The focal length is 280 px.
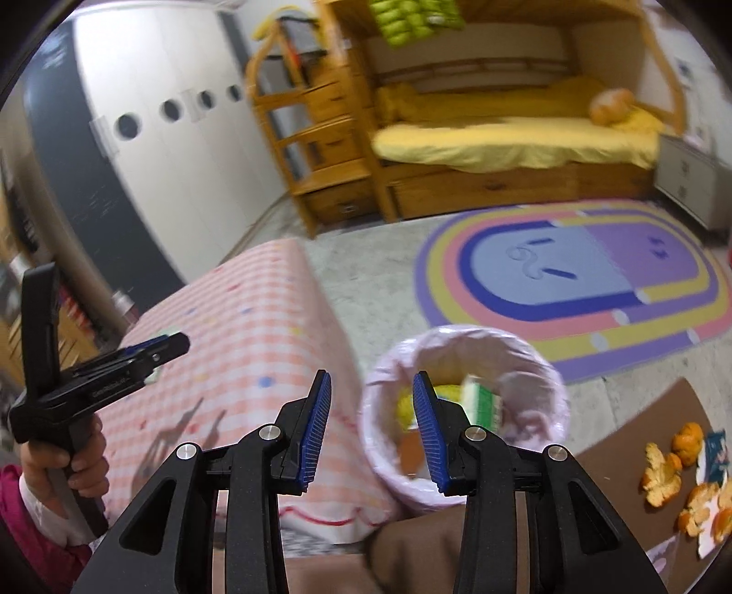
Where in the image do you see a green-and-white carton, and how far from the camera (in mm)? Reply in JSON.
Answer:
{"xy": [485, 402], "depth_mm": 410}

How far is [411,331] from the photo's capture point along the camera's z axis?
0.821 metres

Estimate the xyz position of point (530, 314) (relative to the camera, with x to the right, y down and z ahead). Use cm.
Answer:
(46.1, 1.0, 72.0)

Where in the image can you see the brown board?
(641,439)

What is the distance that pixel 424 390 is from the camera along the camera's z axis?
0.103m

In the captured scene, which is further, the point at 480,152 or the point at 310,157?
the point at 310,157

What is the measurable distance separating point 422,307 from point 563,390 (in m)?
0.607

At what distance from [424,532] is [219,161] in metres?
2.126

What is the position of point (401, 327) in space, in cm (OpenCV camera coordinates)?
(9.7, 5.0, 84.6)

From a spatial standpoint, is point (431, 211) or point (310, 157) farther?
point (310, 157)

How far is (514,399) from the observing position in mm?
405

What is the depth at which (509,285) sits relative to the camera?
0.823m

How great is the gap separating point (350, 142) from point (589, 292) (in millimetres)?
1402

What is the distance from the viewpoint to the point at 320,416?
0.313 ft

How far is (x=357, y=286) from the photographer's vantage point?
1062 millimetres

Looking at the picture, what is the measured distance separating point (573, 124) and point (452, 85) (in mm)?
1213

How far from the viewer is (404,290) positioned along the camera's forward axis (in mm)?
961

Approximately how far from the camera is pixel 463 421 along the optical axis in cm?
8.5

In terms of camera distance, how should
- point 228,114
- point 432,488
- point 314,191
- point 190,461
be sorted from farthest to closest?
point 228,114, point 314,191, point 432,488, point 190,461
